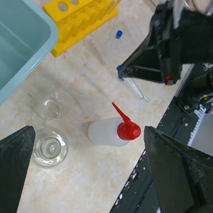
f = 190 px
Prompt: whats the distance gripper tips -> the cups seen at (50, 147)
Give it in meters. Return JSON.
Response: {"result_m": 0.253}

